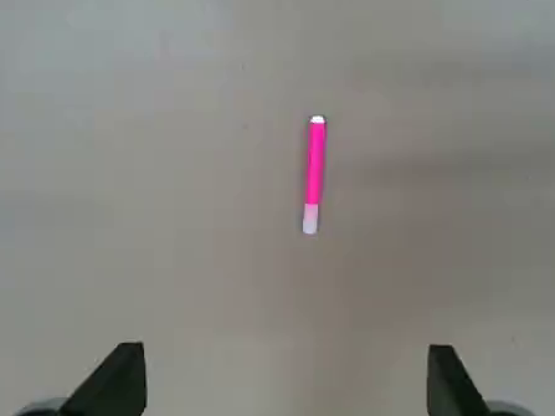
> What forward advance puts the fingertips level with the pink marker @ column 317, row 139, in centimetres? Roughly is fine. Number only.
38
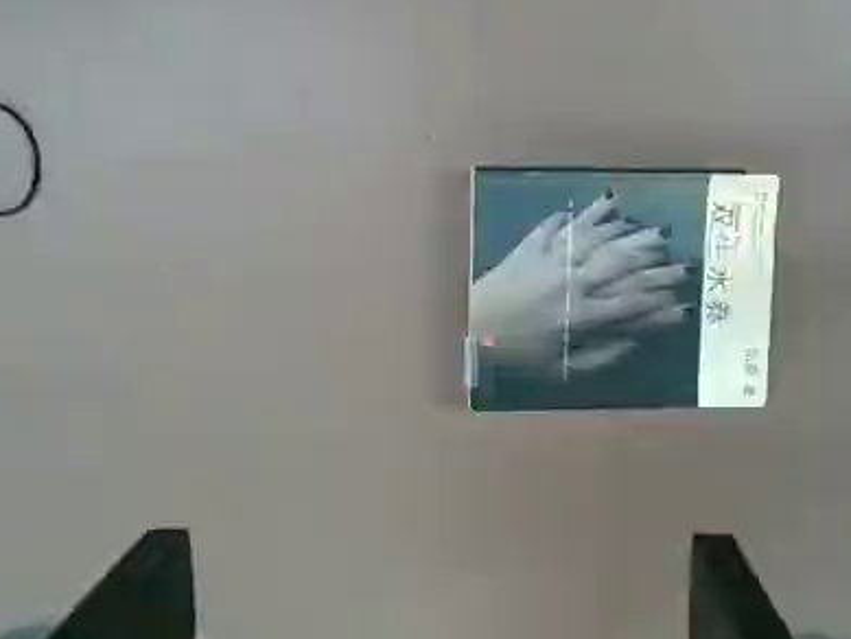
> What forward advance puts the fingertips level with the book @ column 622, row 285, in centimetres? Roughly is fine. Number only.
43
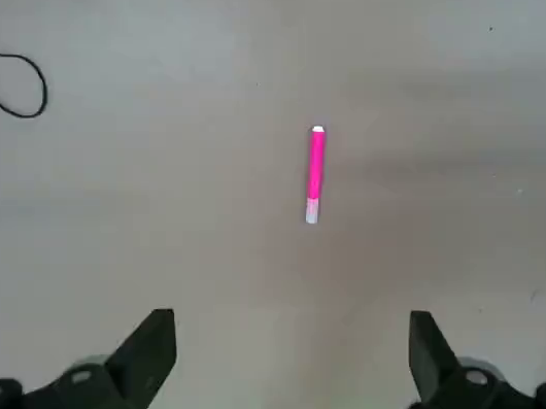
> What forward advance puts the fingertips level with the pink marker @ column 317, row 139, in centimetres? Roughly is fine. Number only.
38
